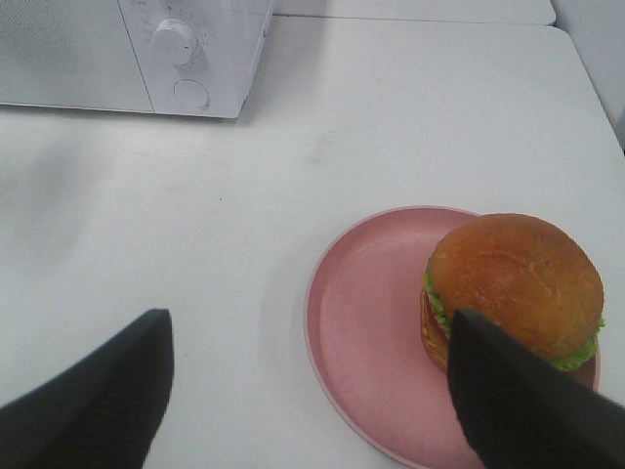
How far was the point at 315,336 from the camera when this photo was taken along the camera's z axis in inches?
14.15

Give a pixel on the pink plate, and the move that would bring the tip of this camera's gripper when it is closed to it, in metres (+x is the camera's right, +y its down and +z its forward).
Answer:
(360, 332), offset (0.036, 0.057, 0.248)

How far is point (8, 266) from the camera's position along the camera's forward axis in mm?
421

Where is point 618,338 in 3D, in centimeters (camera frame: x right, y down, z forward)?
(23.1, 9.3, 37.1)

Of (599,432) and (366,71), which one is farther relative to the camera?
(366,71)

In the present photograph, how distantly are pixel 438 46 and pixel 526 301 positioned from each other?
449 millimetres

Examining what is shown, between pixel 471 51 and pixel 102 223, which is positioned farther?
pixel 471 51

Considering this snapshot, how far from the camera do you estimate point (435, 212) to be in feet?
1.367

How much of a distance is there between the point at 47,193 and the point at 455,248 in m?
0.386

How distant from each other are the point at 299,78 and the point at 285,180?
0.173 metres

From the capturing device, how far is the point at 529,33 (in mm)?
657

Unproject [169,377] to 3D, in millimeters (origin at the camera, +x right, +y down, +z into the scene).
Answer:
(-33, 37, 113)

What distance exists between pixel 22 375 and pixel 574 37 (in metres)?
0.713

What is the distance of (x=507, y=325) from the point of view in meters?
0.286

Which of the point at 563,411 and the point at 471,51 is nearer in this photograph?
the point at 563,411

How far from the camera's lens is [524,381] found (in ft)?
0.281

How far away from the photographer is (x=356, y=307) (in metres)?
0.382

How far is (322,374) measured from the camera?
0.338 m
